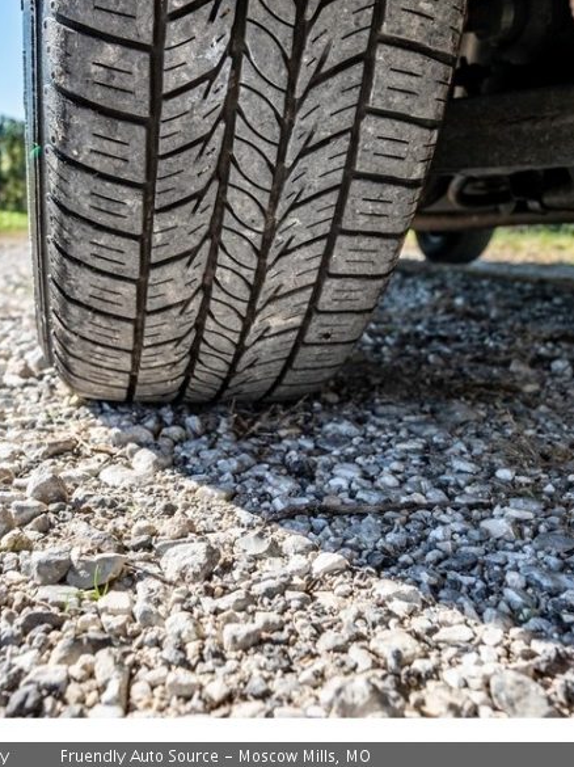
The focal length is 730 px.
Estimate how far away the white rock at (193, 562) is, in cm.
27.0
